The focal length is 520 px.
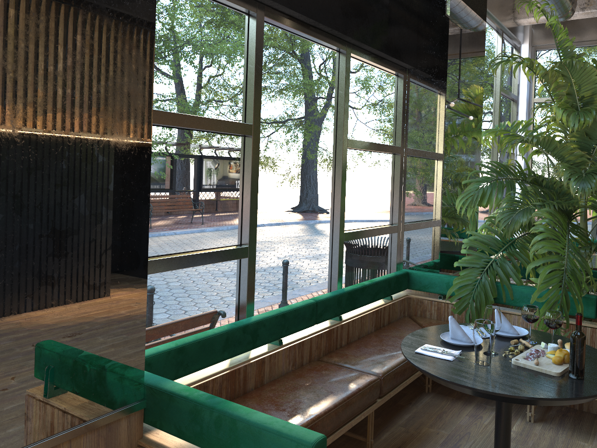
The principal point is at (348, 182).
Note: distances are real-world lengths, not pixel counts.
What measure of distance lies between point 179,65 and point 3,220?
50.4 inches

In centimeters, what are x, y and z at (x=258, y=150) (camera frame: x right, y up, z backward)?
(-52, 19, -301)

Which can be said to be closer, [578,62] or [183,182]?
[183,182]

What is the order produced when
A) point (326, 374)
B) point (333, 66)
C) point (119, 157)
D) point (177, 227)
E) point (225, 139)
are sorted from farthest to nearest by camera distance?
point (333, 66) → point (326, 374) → point (225, 139) → point (177, 227) → point (119, 157)

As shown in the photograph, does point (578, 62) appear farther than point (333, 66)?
Yes

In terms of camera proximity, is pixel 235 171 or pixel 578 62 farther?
pixel 578 62

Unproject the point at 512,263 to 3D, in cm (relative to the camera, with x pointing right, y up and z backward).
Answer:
(142, -70, -448)

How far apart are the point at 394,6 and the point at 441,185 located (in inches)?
60.9

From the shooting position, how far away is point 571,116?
3950 mm

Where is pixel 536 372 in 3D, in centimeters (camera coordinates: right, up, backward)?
(90, -90, -246)

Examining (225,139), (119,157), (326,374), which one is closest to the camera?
(119,157)

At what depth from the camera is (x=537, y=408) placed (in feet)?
12.4

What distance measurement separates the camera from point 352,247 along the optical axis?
4.07m

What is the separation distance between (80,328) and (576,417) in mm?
3386

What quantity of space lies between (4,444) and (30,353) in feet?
0.87

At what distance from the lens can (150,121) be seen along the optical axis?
1.93 m

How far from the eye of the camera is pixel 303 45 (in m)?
3.44

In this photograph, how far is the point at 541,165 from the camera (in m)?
8.10

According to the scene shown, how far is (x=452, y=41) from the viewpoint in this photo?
4525 mm

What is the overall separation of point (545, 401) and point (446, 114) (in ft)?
9.06

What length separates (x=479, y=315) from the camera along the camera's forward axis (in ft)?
13.2

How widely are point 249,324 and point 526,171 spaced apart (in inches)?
251

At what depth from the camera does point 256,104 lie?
2981 mm
